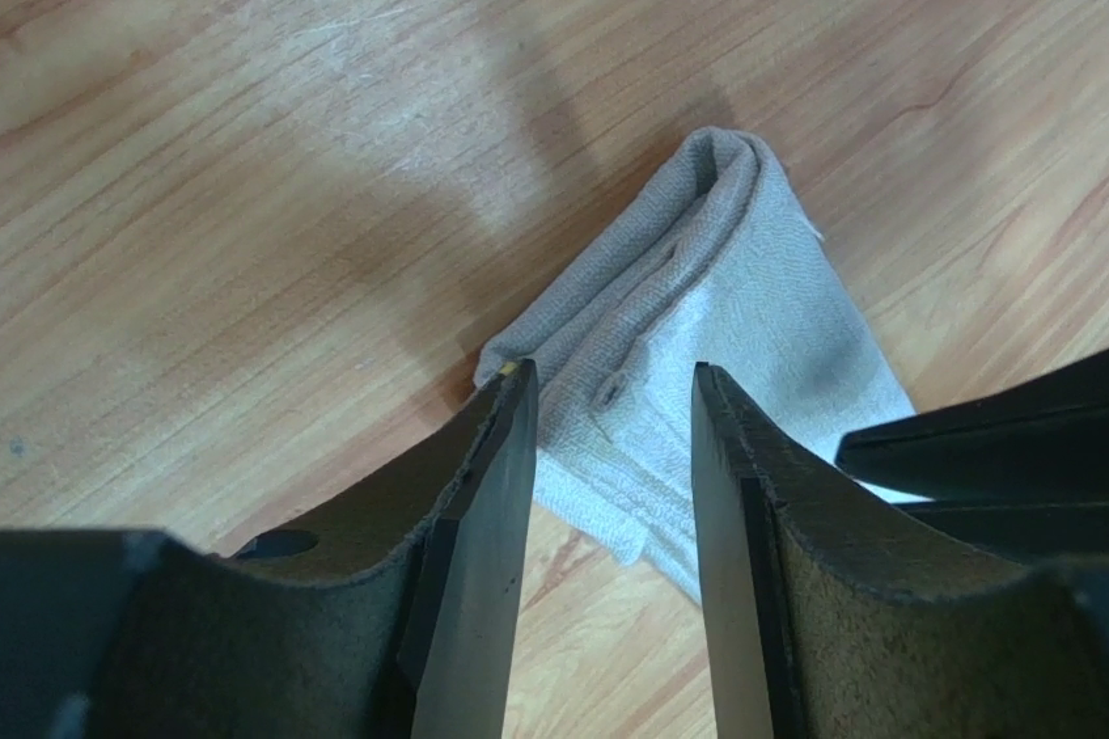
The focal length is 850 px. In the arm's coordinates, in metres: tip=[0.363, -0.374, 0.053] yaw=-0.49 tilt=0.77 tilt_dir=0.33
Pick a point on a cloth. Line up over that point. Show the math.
Cloth: at (702, 284)
Spot straight below the gripper: (511, 311)
Error right in the picture ≈ 0.032 m
Error up in the picture ≈ 0.008 m
Picture right, in the arm's axes = (cos(yaw), sin(yaw)) = (cos(-0.49), sin(-0.49)) = (0.882, -0.471)
Picture up, in the arm's axes = (-sin(yaw), cos(yaw)) = (0.471, 0.882)
Move = error right · picture right + error up · picture up = 0.032 · (0.882, -0.471) + 0.008 · (0.471, 0.882) = (0.032, -0.008) m
Target = tip + move = (0.363, -0.374) + (0.032, -0.008) = (0.395, -0.382) m
Distance to move = √(0.032² + (-0.008)²) = 0.033 m
Lined up before the move (within 0.02 m)? 0.033 ≥ 0.02, so no
